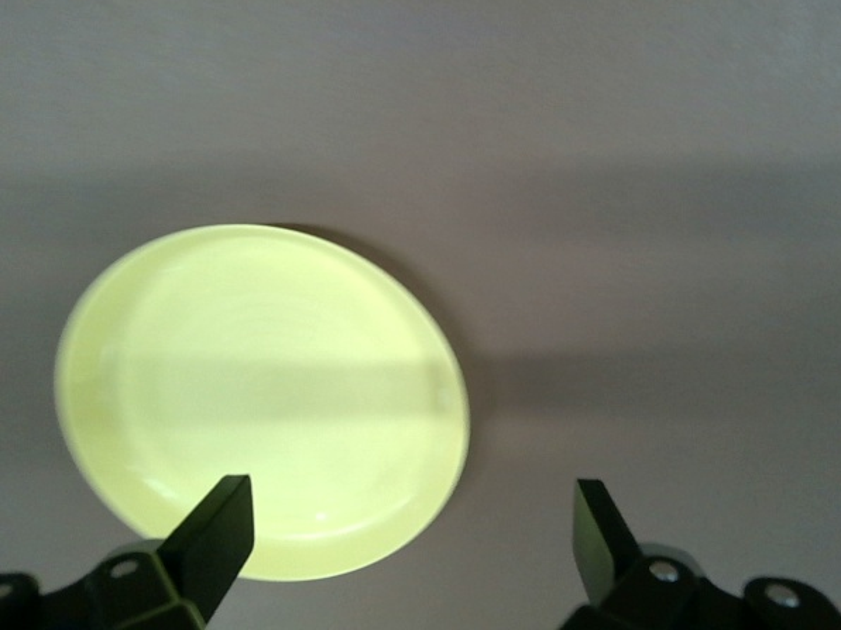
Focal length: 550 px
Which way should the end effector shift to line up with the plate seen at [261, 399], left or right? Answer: Confirmed: left.
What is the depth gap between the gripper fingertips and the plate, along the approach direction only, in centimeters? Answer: The plate is 10 cm ahead.
